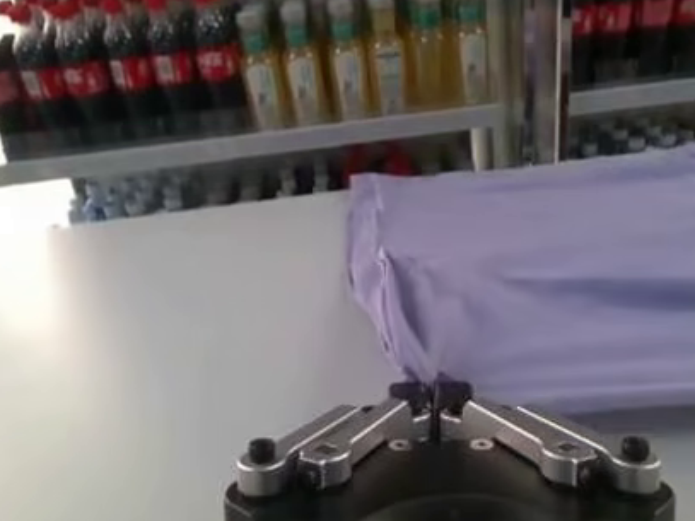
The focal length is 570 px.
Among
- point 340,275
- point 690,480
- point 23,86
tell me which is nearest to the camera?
point 690,480

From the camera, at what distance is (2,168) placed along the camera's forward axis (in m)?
0.98

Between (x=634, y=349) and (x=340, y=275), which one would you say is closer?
(x=634, y=349)

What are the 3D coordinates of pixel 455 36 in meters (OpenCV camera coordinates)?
(0.183, -0.376, 0.931)

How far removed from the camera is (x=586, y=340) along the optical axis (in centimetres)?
27.2

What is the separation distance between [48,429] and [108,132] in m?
0.81

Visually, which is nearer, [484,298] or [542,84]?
[484,298]

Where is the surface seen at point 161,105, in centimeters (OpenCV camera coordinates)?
(-30.7, -25.9, 96.3)

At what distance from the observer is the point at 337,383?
10.54 inches

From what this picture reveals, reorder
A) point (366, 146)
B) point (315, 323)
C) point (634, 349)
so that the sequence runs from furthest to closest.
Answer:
point (366, 146)
point (315, 323)
point (634, 349)

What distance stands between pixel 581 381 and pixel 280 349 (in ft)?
0.49

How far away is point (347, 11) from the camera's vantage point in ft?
2.99

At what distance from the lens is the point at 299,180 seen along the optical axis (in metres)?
1.18

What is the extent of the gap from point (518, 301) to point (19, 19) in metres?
0.97

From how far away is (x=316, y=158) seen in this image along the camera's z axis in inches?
47.67

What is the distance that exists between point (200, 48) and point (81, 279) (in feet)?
2.08

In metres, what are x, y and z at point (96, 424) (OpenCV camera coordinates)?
(-0.114, 0.075, 0.267)

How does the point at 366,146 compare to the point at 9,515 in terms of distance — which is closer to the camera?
the point at 9,515

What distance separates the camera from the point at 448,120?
95.2 cm

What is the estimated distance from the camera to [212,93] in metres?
0.95

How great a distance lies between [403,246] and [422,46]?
0.67 meters

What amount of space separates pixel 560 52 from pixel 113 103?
722mm

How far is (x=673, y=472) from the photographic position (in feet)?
0.65
